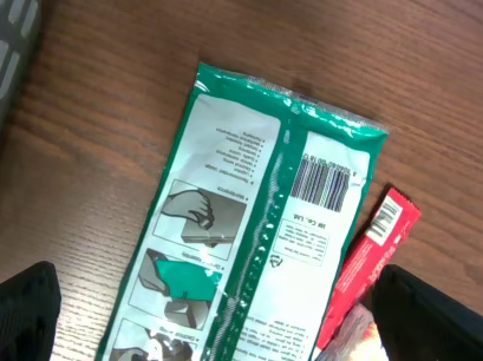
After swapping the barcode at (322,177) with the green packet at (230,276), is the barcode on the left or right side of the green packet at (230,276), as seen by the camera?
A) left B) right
A) left
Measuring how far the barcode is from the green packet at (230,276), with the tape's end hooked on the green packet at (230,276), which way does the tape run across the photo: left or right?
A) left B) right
B) right
